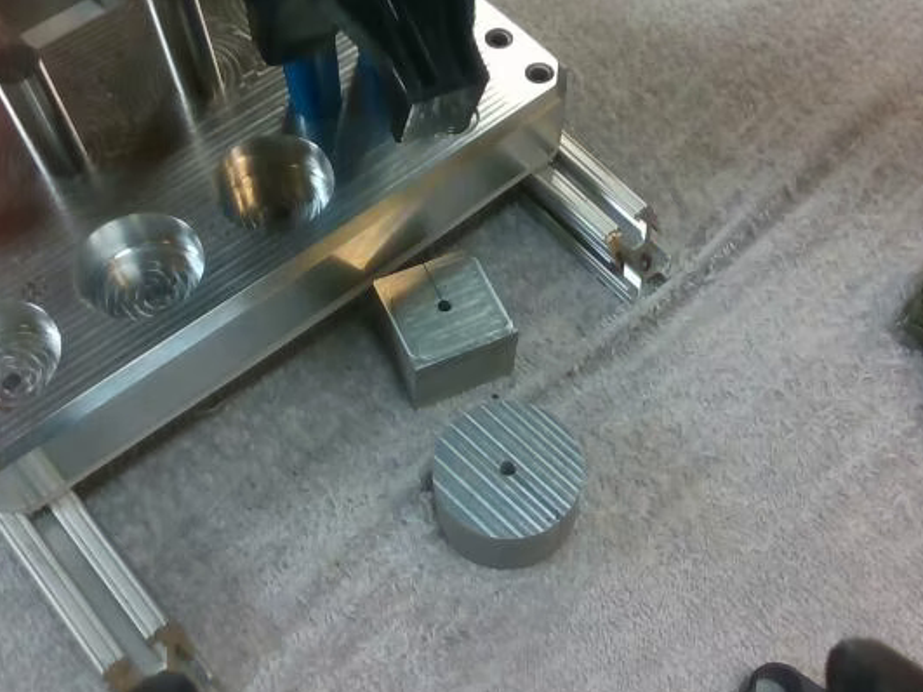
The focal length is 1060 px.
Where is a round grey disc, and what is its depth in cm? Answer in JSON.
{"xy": [510, 480], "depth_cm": 34.0}
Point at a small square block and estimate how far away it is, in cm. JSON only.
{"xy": [447, 329], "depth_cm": 36.4}
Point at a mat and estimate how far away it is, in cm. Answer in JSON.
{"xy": [776, 402], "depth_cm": 38.6}
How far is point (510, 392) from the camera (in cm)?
38.5
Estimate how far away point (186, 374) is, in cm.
34.2
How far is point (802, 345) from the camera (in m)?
0.397
